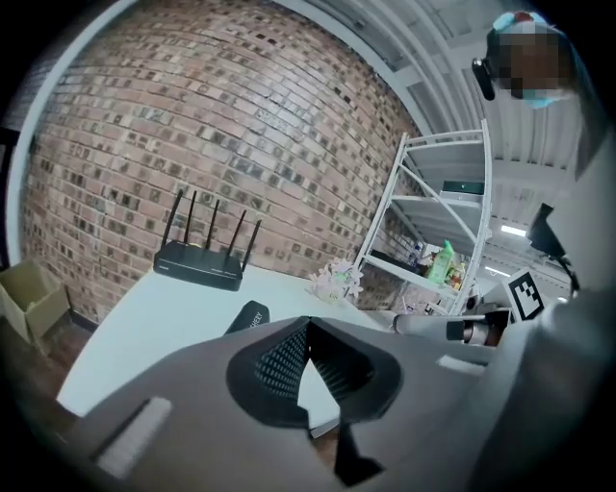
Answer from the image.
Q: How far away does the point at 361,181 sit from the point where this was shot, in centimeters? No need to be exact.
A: 79 centimeters
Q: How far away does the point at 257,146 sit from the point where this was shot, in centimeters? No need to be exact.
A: 51 centimeters
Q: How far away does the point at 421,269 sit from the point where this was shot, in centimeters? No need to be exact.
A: 77 centimeters
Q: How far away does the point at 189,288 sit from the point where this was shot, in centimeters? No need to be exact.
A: 29 centimeters
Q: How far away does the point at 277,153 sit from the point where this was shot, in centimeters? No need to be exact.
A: 56 centimeters
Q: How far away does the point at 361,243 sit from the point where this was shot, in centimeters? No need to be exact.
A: 91 centimeters
